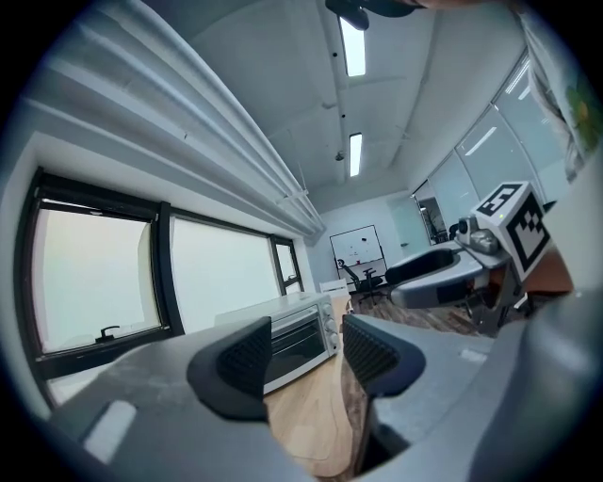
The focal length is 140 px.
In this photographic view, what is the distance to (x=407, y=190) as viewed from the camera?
3.03 m

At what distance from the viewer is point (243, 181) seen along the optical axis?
1224 millimetres

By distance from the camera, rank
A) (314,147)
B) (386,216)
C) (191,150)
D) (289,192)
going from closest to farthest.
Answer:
(191,150)
(289,192)
(314,147)
(386,216)

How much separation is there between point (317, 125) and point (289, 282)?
8.819 ft

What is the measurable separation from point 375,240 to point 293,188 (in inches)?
95.30

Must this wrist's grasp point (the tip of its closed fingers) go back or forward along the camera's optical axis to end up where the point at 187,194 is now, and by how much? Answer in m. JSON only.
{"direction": "forward", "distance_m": 0.702}

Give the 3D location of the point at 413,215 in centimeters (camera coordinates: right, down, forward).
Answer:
(265.4, -70.8, 293.1)

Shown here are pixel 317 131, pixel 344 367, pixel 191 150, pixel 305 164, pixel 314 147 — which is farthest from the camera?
pixel 305 164

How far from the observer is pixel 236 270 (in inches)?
58.09

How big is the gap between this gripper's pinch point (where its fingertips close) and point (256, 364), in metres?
0.06

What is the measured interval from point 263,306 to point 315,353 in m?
0.29

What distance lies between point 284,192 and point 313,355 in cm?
154.1

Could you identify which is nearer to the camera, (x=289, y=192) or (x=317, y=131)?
(x=289, y=192)

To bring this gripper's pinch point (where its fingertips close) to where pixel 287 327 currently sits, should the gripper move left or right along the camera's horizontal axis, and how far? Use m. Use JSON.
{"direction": "left", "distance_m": 0.060}

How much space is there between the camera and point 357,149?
1.98 metres

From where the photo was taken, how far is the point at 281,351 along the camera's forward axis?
0.39 meters

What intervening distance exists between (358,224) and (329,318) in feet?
10.23

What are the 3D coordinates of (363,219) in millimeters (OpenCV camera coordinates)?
(1427, -588, 3258)

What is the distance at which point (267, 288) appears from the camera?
6.321 ft

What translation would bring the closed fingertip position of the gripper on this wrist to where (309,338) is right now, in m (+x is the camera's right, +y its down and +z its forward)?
(0.012, 0.292, 0.352)

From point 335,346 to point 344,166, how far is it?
339.3 cm

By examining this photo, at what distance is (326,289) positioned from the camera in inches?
72.48

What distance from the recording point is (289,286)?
2.49 m

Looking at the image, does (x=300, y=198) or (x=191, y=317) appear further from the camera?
(x=300, y=198)

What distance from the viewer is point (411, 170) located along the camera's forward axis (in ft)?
8.48

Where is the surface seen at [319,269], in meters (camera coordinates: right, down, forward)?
(0.384, 0.625, 3.397)

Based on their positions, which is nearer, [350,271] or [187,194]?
[187,194]
